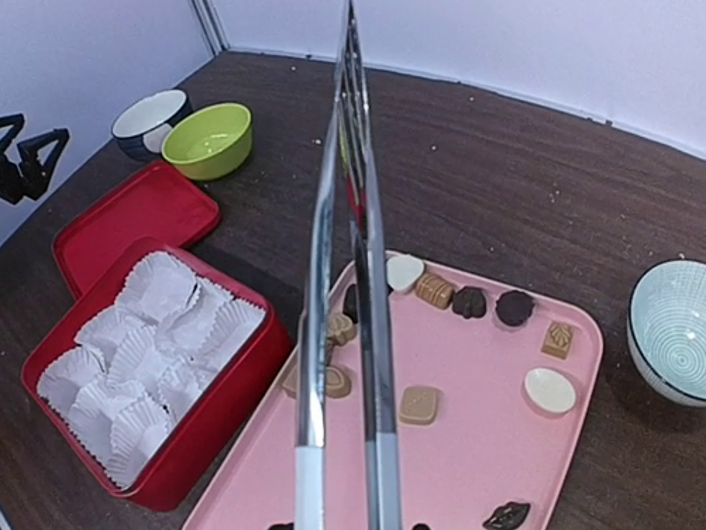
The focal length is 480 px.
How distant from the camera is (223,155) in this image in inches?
19.80

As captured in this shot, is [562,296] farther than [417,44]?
No

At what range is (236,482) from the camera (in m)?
0.317

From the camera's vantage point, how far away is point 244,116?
54.3 centimetres

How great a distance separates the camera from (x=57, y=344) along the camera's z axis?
37.7cm

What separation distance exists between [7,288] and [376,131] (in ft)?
1.691

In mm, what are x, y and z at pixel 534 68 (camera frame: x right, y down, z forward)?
(226, -246, 534)

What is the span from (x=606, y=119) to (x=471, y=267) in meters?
0.305

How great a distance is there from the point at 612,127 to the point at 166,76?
0.738 m

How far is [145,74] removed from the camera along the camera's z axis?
2.483ft

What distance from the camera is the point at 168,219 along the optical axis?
20.44 inches

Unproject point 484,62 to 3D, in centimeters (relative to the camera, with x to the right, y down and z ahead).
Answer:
(17.1, -26.5, 57.2)

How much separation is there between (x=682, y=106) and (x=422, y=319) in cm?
39.8

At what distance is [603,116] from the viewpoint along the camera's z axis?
52.0 centimetres

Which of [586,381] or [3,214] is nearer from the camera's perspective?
[586,381]

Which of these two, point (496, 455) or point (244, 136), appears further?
point (244, 136)

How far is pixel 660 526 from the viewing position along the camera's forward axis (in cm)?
24.0

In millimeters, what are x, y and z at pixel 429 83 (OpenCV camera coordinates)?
(101, -241, 600)

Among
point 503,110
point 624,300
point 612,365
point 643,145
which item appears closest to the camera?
point 612,365

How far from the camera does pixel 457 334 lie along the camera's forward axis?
362mm

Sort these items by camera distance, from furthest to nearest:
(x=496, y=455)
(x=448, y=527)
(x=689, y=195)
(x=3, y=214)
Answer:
(x=3, y=214) > (x=689, y=195) > (x=496, y=455) > (x=448, y=527)

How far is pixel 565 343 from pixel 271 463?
23.2cm

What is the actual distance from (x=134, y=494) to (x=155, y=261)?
235 millimetres
